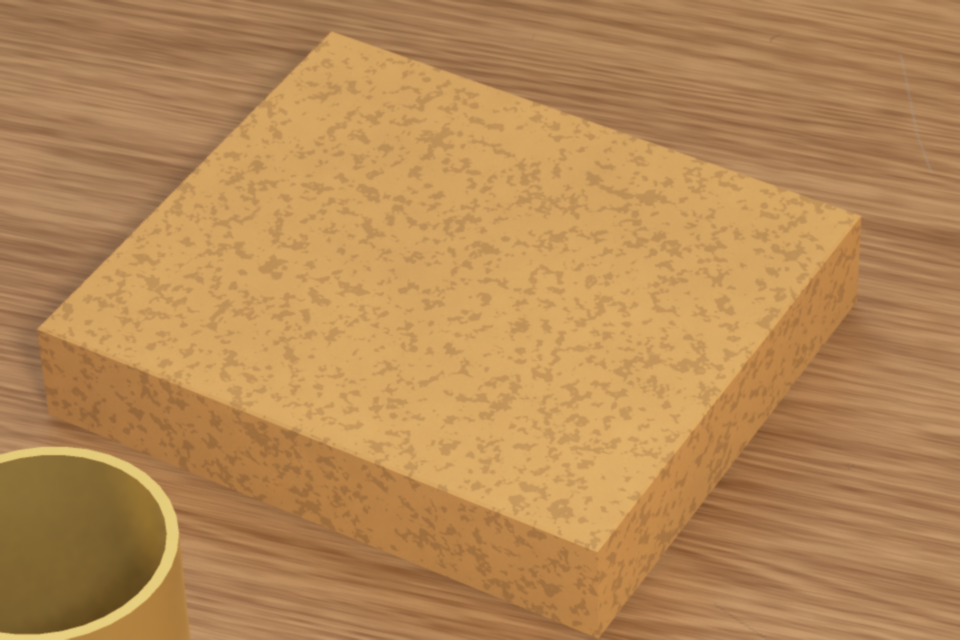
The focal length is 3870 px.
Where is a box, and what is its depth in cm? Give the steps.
Location: (456, 327)
Endpoints: (167, 198), (752, 436)
Apparent size = sqrt((752 - 167)^2 + (436 - 198)^2) = 632 px
Actual size: about 18.7 cm
Distance from the camera = focal length * actual size / apparent size = 3870 * 18.7 / 632 = 114.5 cm
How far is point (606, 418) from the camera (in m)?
1.067
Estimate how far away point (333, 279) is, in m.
1.113
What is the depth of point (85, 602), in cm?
103.3
